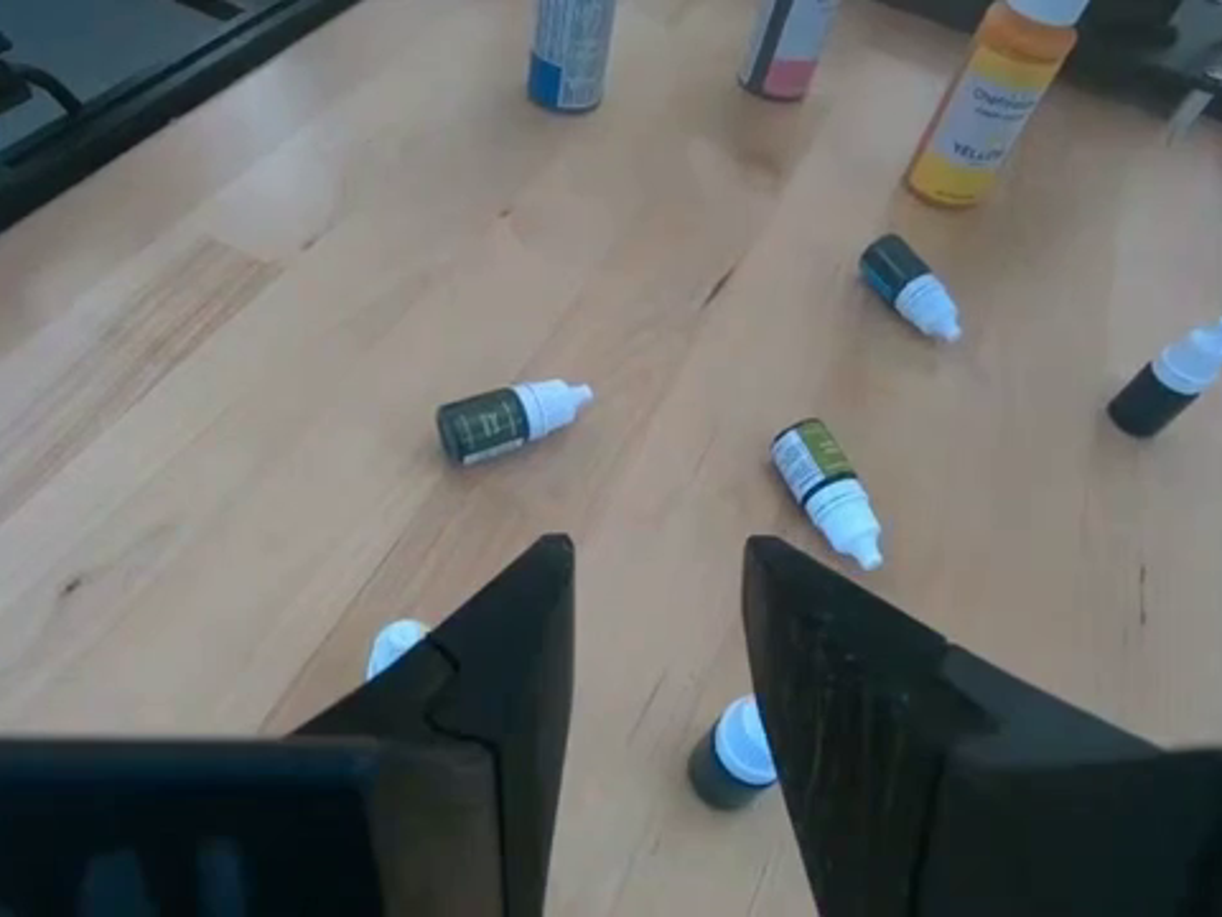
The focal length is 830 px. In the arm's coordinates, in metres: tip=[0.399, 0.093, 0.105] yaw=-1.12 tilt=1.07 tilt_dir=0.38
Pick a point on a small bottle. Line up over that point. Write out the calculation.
Small bottle: pixel (731, 750)
Where the gripper would land: (561, 838)
Gap right in the image ≈ 0.035 m
Gap up in the image ≈ 0.012 m
Image right, in the arm's axes = (cos(yaw), sin(yaw)) = (cos(-1.12), sin(-1.12)) = (0.436, -0.900)
Image up, in the arm's axes = (-sin(yaw), cos(yaw)) = (0.900, 0.436)
Move = gap right × image right + gap up × image up = 0.035 × (0.436, -0.900) + 0.012 × (0.900, 0.436) = (0.026, -0.026) m
Goal = tip + move = (0.399, 0.093) + (0.026, -0.026) = (0.425, 0.067) m
Distance to move = √(0.026² + (-0.026)²) = 0.037 m
Lined up before the move (within 0.02 m)? 0.037 ≥ 0.02, so no
